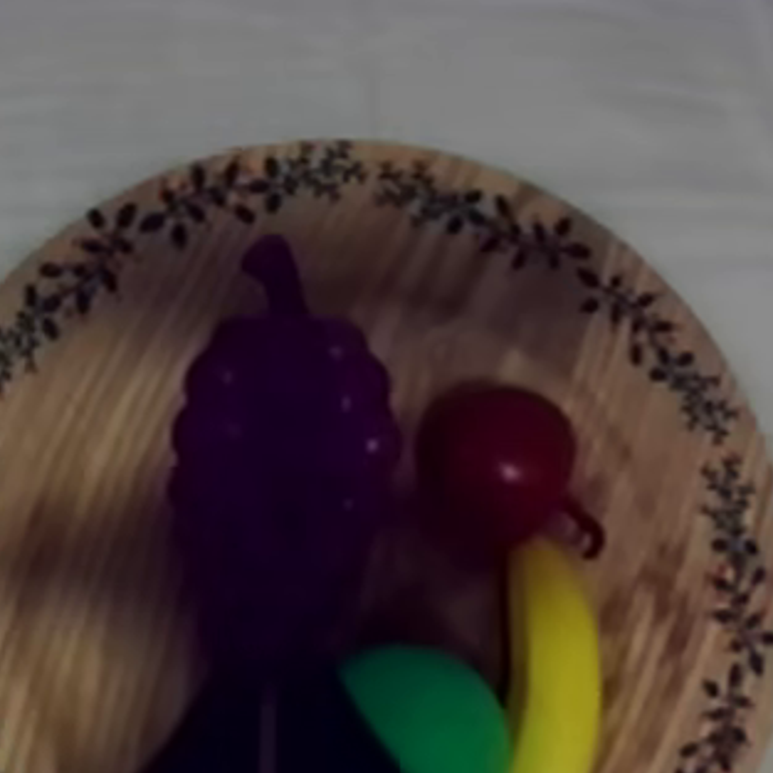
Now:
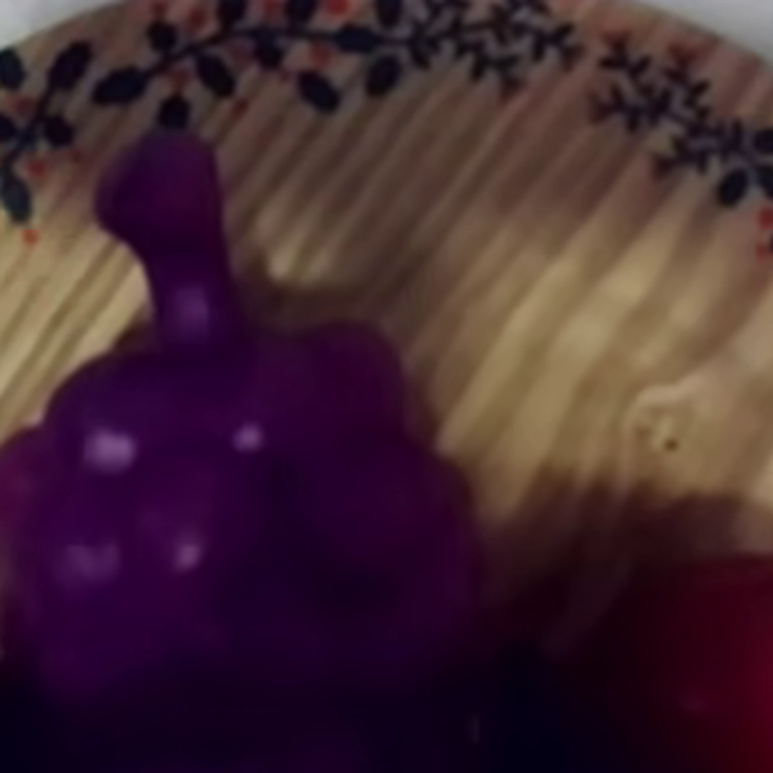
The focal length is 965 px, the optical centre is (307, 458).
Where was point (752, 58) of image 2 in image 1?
[455, 158]
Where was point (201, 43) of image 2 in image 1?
[186, 197]
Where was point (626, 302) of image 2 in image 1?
[408, 290]
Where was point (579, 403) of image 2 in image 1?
[393, 342]
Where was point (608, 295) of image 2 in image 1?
[399, 288]
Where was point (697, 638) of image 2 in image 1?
[458, 422]
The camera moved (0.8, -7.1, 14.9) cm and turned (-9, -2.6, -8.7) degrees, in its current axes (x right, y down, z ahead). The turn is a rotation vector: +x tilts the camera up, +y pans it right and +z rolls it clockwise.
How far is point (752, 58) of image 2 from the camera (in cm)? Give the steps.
Match in image 1: (455, 158)
Lens distortion: too large to triangulate
Depth ≈ 14.0 cm
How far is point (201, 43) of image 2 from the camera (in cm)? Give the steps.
Match in image 1: (186, 197)
Lens distortion: too large to triangulate
Depth ≈ 13.8 cm
